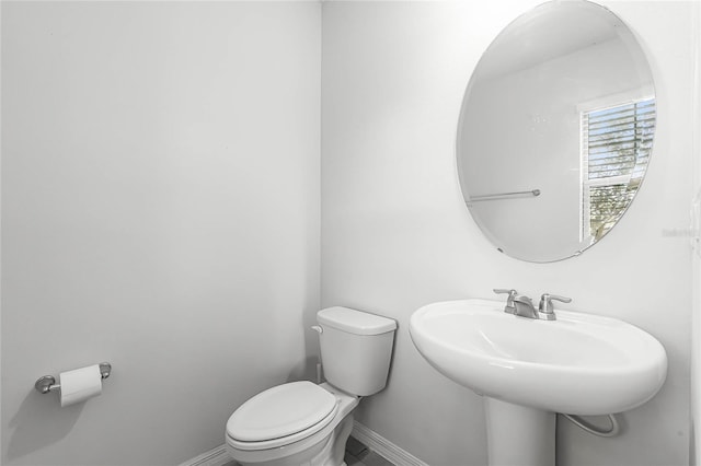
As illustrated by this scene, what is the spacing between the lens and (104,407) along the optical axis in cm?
118

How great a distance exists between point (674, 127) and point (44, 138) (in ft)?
6.20

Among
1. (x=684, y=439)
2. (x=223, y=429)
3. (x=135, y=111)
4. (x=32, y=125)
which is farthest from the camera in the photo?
(x=223, y=429)

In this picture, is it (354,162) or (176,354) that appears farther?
(354,162)

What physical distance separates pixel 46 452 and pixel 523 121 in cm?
199

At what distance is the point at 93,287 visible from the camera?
1160 millimetres

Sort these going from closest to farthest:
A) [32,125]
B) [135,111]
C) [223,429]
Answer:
1. [32,125]
2. [135,111]
3. [223,429]

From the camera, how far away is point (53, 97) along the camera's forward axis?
1075 mm

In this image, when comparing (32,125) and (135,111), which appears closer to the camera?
(32,125)

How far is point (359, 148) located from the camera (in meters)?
1.64

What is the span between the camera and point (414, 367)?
1408mm

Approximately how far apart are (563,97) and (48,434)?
2049mm

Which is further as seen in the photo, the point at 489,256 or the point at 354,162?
the point at 354,162

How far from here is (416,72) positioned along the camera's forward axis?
1.39 m

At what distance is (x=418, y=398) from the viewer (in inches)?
54.7

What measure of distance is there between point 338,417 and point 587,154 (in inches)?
52.7

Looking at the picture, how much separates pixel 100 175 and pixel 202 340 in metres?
0.79

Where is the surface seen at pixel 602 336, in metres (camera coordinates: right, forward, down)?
(0.67, 0.84, 0.27)

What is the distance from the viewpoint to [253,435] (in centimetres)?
107

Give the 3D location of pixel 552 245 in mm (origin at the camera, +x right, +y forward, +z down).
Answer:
(654, 1021, 41)

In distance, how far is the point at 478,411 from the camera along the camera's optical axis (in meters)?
1.19

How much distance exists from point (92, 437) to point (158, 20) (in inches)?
64.3

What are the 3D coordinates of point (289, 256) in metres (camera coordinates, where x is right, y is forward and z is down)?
(-0.33, 1.73, 0.13)
